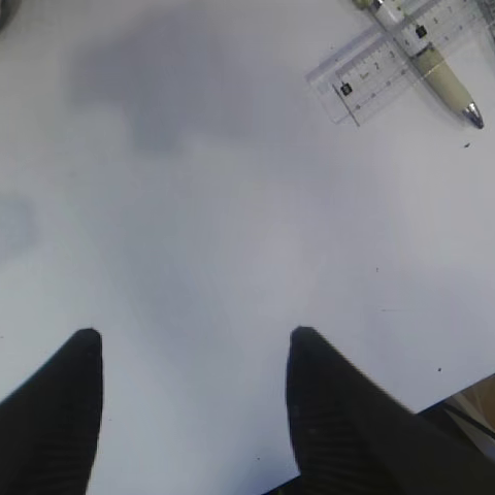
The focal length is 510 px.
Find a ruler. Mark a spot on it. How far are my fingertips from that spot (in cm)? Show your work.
Where the fingertips would meet: pixel (196, 364), depth ≈ 12.0 cm
Ruler: pixel (366, 76), depth ≈ 26.5 cm
Forward = object depth - fingertip depth = 26.5 - 12.0 = 14.5 cm
Right of the fingertips ≈ 9.1 cm
Down from the fingertips ≈ -11.2 cm
Distance = sqrt(forward^2 + right^2 + down^2) = sqrt(14.5^2 + 9.1^2 + (-11.2)^2) = 20.5 cm
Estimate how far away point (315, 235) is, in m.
0.268
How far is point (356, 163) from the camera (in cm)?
26.9
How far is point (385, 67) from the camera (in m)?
0.267
